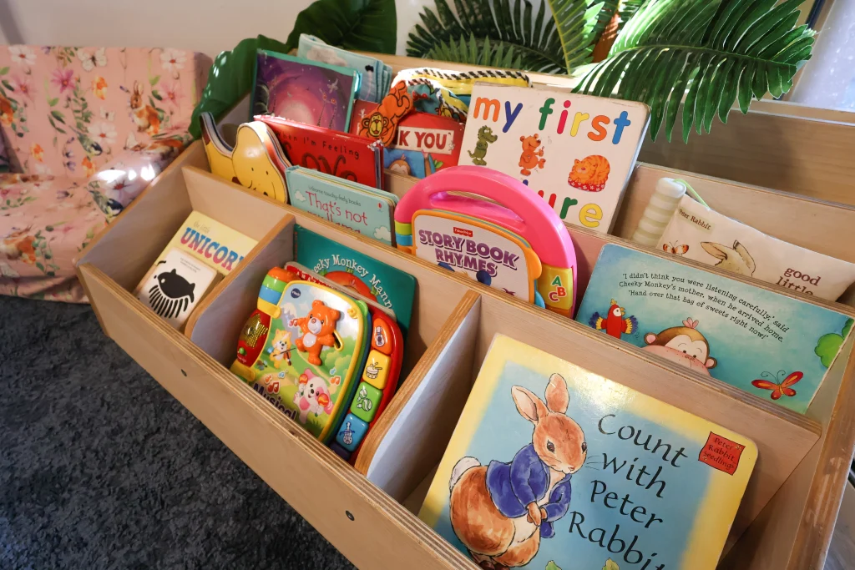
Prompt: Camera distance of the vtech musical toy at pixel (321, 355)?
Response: 61.4 cm

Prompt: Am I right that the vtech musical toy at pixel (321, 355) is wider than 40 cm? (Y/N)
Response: N

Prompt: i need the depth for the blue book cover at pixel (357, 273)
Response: 64.0 cm

